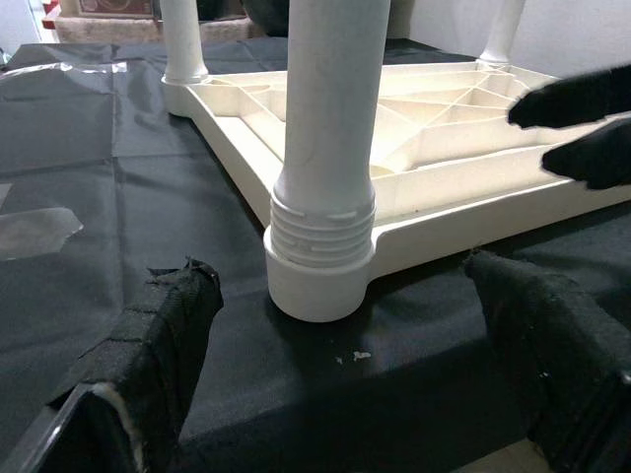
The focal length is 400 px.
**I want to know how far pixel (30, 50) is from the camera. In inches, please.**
About 27.6 inches.

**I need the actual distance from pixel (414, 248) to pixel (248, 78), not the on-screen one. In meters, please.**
About 0.324 meters.

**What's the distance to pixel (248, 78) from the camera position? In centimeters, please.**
About 45.2 centimeters.

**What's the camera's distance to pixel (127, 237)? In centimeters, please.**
About 25.7 centimeters.

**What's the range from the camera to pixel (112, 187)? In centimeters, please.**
About 31.1 centimeters.

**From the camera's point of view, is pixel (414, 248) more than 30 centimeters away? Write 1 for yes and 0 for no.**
0

